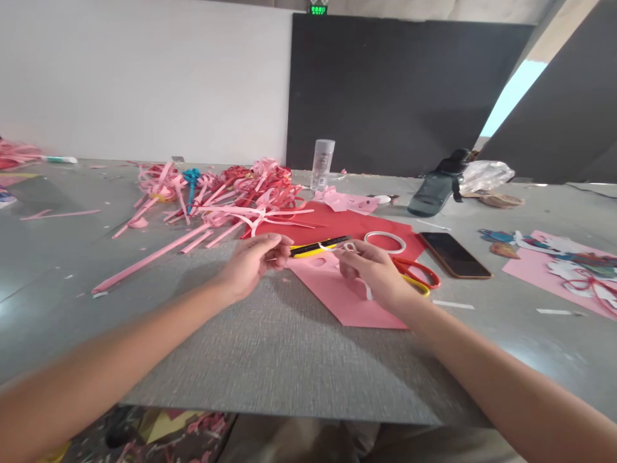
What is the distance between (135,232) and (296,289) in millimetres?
413

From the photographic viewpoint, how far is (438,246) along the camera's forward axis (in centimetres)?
47.1

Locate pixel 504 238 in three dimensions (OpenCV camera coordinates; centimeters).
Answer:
(50.5, 2.4, 53.5)

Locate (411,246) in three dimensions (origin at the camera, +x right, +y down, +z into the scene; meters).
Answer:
(0.234, 0.044, 0.468)

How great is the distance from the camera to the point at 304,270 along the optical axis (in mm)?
369

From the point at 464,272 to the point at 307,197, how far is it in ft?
1.589

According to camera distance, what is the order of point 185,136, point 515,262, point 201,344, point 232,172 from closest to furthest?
point 201,344, point 515,262, point 232,172, point 185,136

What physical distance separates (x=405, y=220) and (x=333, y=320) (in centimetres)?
41.6

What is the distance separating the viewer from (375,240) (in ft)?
1.541

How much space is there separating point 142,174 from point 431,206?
90.4 centimetres

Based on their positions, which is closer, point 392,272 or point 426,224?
point 392,272

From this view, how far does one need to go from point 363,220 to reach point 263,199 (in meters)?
0.279

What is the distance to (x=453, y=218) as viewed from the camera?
61.1 cm

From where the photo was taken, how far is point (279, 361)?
24.7 centimetres

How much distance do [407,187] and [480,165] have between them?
0.233m

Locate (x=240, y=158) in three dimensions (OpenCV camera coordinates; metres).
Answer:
(-0.290, -0.414, 0.857)

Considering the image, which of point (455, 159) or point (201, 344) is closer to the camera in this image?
point (201, 344)

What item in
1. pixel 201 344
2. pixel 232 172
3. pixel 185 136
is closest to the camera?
pixel 201 344

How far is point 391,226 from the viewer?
0.531m

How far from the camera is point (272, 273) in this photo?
370 millimetres

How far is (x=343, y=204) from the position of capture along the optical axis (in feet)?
2.062

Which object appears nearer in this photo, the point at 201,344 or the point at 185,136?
the point at 201,344

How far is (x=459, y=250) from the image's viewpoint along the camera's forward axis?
0.467m
